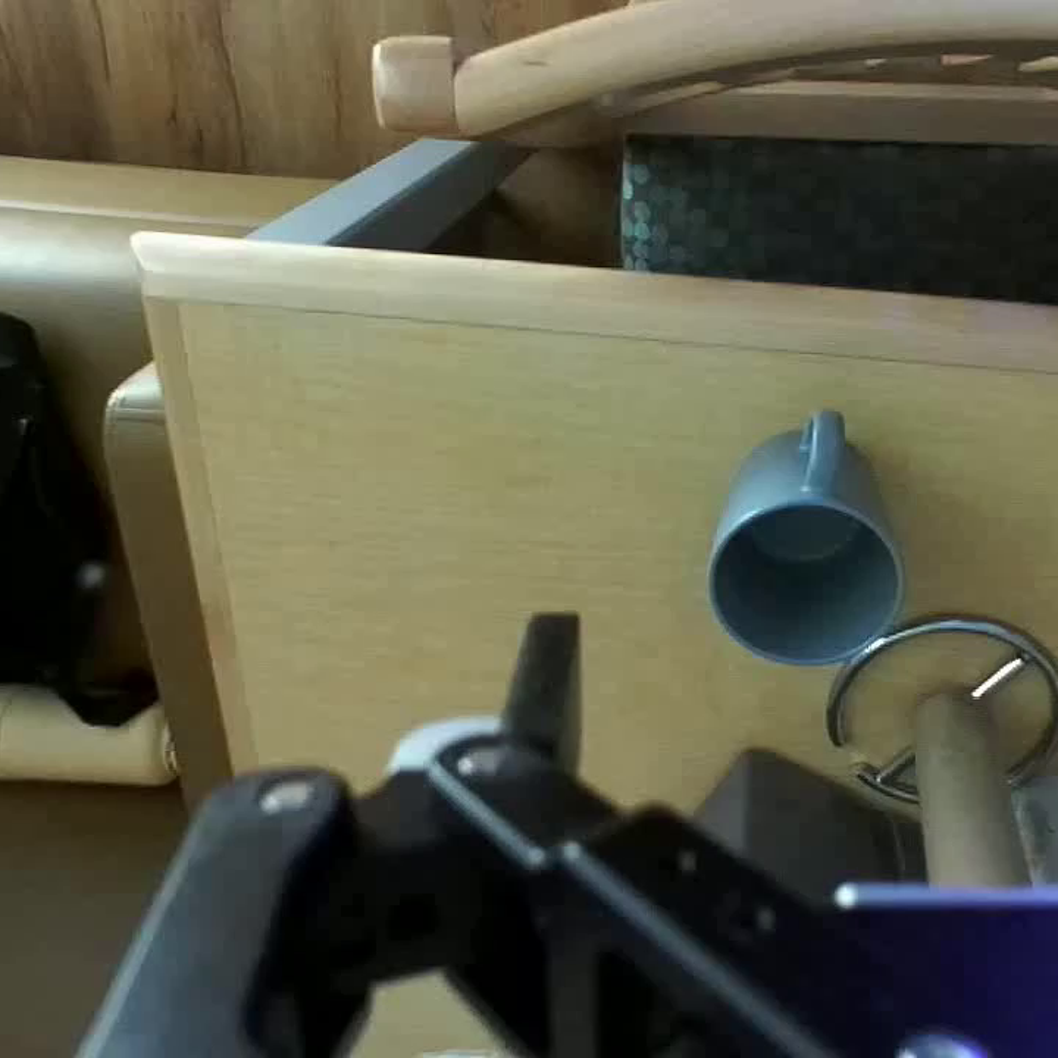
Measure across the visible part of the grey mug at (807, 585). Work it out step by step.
Actual size ≈ 11.2 cm
Opposite edges: (757, 447), (836, 663)
Apparent size = √((836 - 757)² + (663 - 447)²) = 230 px
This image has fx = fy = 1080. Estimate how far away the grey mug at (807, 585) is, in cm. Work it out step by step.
Depth = focal length · actual size / apparent size = 1080 · 11.2 / 230 = 52.6 cm
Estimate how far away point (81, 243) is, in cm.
89.6
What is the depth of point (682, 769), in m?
0.650
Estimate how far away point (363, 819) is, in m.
0.112
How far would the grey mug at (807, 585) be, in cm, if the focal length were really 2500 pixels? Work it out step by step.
Depth = focal length · actual size / apparent size = 2500 · 11.2 / 230 = 121.7 cm
